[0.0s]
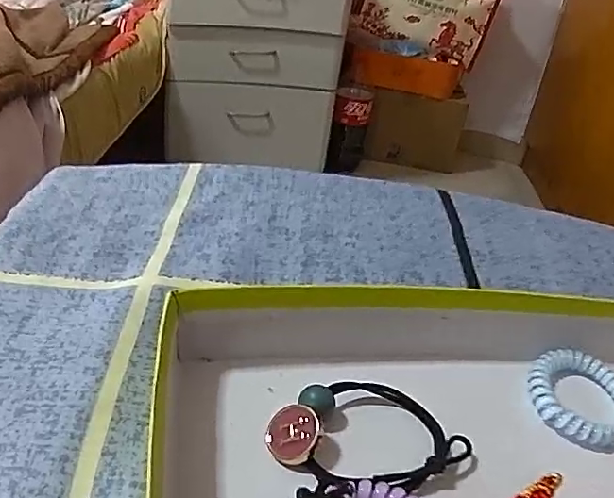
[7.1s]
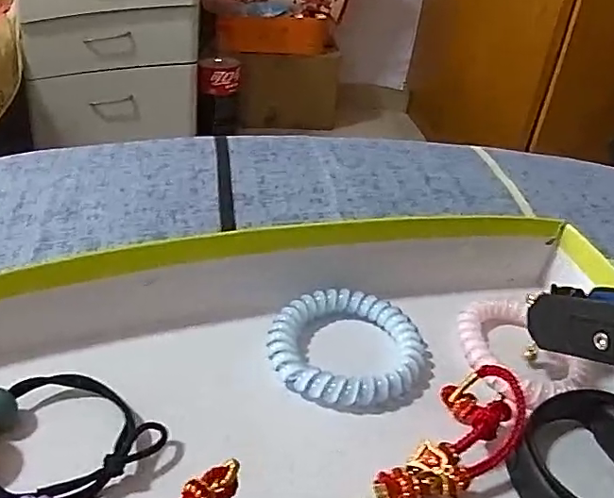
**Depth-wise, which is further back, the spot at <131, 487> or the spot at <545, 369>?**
The spot at <545, 369> sits farther back.

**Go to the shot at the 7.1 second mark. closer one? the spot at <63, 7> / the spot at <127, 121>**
The spot at <63, 7> is closer to the camera.

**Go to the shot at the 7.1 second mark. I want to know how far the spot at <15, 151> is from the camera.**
I'd say 1.220 m.

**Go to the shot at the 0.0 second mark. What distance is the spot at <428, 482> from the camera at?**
Roughly 0.181 m.

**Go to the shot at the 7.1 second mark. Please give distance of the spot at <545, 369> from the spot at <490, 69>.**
Just about 1.124 m.

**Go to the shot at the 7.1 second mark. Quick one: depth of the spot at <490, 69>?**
It's about 1.185 m away.

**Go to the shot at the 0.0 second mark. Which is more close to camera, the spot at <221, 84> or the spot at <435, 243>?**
The spot at <435, 243> is closer.

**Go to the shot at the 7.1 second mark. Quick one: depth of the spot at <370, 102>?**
1.804 m from the camera.

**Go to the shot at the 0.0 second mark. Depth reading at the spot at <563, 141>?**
About 1.446 m.

